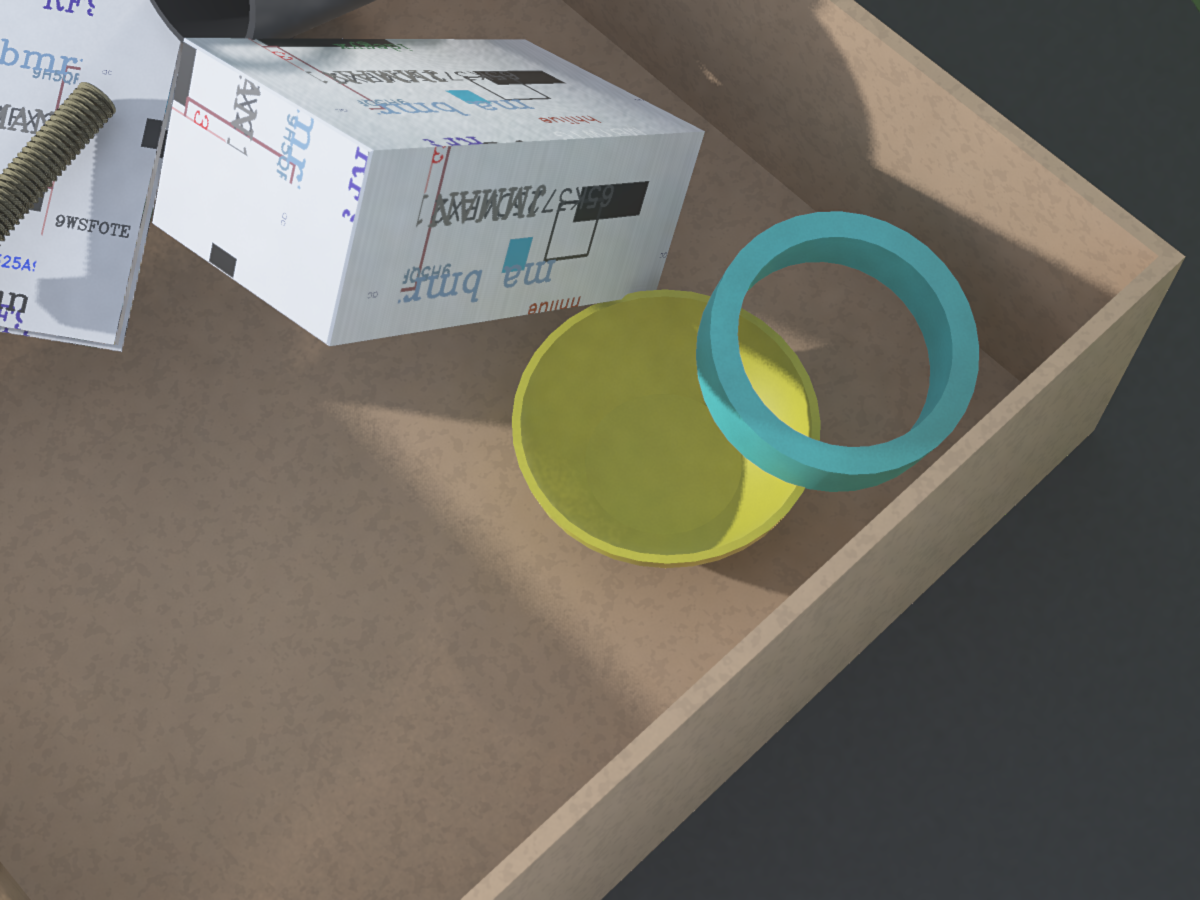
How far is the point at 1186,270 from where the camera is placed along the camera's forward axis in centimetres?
71.4

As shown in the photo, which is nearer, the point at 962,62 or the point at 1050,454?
the point at 1050,454

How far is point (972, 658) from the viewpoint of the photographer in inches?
25.24

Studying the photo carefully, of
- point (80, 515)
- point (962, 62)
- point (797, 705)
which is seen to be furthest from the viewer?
point (962, 62)

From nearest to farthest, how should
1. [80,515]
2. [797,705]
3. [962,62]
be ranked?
[797,705]
[80,515]
[962,62]

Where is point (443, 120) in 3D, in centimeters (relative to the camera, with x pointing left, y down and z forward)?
(5.0, -10.5, 57.5)

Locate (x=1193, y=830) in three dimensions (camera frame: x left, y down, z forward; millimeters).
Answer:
(-201, 129, 613)

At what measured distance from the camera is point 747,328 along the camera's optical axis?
66.1 cm

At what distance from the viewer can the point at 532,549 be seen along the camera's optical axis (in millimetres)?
657

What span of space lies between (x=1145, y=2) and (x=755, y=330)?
0.26m

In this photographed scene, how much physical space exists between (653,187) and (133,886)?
298 millimetres

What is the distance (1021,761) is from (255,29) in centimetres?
35.8

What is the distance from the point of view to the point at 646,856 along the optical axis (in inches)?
24.00

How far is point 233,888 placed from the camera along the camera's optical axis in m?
0.60

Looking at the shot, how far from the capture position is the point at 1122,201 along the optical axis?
0.73 meters

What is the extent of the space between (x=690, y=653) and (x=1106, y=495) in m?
0.17

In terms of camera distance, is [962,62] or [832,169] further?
[962,62]

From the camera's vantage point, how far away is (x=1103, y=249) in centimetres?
59.5

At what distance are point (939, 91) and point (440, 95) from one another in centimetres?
16.7

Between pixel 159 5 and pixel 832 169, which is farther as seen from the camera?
pixel 832 169

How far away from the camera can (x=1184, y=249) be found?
71.8 centimetres

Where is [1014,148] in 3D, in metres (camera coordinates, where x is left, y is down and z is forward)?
(-0.137, -0.099, 0.596)

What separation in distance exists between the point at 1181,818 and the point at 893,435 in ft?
0.56
